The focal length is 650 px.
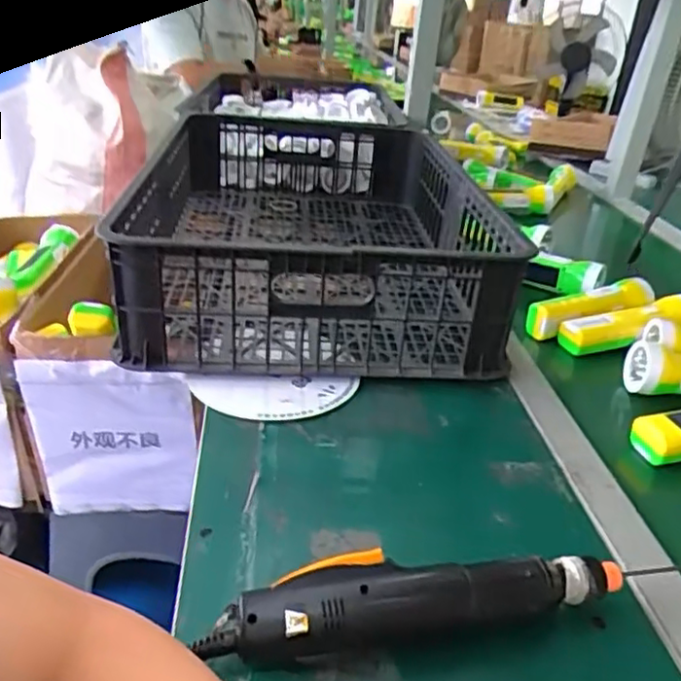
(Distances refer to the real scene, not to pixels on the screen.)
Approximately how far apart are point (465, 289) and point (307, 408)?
0.296 meters

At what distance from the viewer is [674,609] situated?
42.0 cm

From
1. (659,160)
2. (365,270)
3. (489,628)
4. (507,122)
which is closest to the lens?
(489,628)

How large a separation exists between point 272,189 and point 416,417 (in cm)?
62.9

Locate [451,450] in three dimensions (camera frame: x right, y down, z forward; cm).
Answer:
(9.6, 9.5, 56.1)

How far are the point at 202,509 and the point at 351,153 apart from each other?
0.732 metres

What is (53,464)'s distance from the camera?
0.751 metres

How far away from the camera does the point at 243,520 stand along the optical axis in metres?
0.465

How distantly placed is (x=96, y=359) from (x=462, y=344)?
1.267 feet

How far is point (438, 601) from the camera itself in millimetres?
383

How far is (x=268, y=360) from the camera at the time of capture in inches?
24.75

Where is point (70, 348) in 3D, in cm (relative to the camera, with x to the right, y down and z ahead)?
(-28.3, 0.9, 68.3)

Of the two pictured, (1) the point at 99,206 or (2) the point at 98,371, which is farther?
(1) the point at 99,206

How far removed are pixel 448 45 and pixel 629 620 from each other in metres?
2.064

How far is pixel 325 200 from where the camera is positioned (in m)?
1.097

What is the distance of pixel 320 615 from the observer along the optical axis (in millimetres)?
363

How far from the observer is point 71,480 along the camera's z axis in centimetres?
75.9

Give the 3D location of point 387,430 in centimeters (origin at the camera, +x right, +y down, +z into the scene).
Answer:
(4.1, 7.9, 57.2)

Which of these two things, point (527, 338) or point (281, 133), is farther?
point (281, 133)

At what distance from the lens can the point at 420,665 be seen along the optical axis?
0.375 m

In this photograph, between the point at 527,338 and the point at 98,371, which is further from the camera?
the point at 527,338

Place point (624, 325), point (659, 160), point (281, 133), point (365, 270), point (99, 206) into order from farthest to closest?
point (659, 160), point (99, 206), point (281, 133), point (624, 325), point (365, 270)

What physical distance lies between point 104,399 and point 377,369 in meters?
0.305
